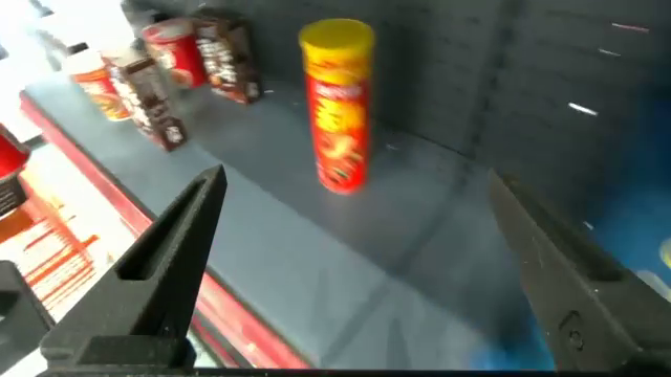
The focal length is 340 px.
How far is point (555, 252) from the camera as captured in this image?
3.38 inches

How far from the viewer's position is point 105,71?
54.9 cm

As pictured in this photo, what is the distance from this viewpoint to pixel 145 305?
2.74 inches

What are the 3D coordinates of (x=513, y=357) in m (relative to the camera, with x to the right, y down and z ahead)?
(0.167, 0.158, 0.320)

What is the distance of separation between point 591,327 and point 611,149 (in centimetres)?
33.5

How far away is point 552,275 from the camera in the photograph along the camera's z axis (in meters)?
0.09

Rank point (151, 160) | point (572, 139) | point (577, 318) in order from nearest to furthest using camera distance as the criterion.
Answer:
point (577, 318)
point (572, 139)
point (151, 160)

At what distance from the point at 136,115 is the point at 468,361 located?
0.56 meters

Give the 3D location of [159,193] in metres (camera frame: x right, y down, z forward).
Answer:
(-0.264, 0.007, 0.520)

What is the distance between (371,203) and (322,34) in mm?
226

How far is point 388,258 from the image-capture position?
1.346ft

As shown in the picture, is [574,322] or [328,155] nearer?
[574,322]

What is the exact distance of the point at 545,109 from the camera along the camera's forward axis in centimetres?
34.3

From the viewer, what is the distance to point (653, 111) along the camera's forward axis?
289 mm

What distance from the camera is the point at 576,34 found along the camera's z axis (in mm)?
291

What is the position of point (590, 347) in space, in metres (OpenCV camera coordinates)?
(0.055, 0.034, 0.074)

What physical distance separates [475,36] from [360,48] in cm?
12.0

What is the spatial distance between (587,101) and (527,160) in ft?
0.29

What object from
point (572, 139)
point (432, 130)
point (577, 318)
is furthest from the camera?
point (432, 130)

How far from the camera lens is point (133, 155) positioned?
0.59m

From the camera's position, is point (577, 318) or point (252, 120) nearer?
point (577, 318)

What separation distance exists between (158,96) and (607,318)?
0.55 m

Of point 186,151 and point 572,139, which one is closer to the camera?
point 572,139
